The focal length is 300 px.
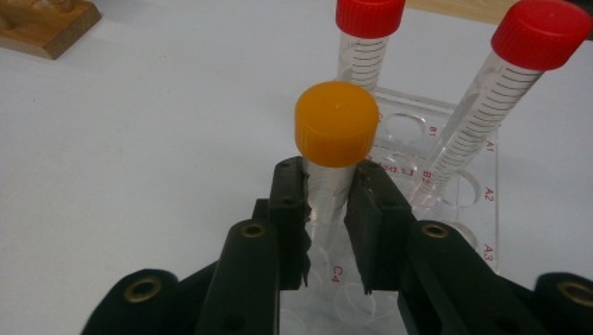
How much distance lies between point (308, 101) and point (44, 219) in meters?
0.209

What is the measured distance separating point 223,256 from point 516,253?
18.6 centimetres

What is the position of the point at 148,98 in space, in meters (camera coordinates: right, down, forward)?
(-0.117, -0.056, 0.241)

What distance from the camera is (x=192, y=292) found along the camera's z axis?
0.064 m

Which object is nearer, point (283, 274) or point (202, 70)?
point (283, 274)

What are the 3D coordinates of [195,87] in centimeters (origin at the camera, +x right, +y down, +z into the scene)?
(-8.2, -6.6, 24.8)

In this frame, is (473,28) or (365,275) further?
(473,28)

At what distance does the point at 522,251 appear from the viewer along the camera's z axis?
17.6 cm

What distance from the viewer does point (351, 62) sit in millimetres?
106

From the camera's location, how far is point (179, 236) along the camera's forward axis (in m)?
0.183

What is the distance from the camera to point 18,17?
0.273m

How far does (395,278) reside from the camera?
79 millimetres

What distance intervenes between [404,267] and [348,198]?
1.08 inches

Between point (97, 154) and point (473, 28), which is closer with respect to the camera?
point (97, 154)

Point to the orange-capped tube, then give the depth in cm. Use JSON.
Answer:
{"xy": [336, 129], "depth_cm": 5.9}

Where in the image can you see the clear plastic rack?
[483, 231]

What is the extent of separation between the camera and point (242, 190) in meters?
0.198

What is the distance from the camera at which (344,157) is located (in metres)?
0.061

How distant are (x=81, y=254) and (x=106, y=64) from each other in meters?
0.169
